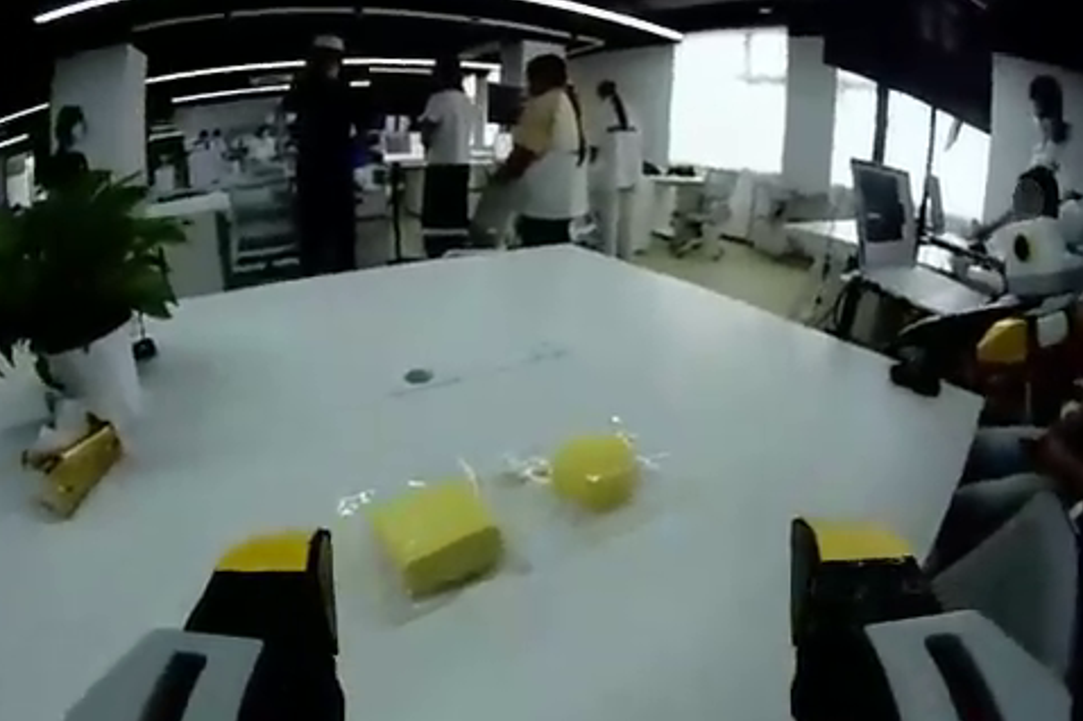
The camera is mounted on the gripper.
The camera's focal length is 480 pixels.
After releasing the round block at pixel [599, 468], which way in the camera image should the wrist move to get to the square block at pixel [433, 536], left or right?
left
Would moving the gripper rightward in the image take it from the square block at pixel [433, 536] toward the round block at pixel [599, 468]?
yes
